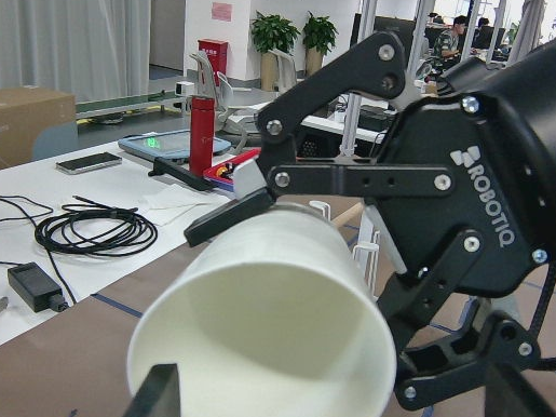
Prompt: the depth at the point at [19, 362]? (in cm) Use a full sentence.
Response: In this image, the depth of the point at [19, 362] is roughly 59.2 cm.

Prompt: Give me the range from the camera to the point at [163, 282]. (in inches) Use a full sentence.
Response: The point at [163, 282] has a depth from the camera of 30.4 in.

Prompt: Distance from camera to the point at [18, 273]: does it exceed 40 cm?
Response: Yes

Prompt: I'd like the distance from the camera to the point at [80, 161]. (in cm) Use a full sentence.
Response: The distance from the camera to the point at [80, 161] is 139.3 cm.

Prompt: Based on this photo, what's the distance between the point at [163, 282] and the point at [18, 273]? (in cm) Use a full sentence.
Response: The segment joining the point at [163, 282] and the point at [18, 273] has a length of 26.9 cm.

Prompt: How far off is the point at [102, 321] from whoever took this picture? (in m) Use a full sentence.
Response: The point at [102, 321] is at a depth of 0.675 m.

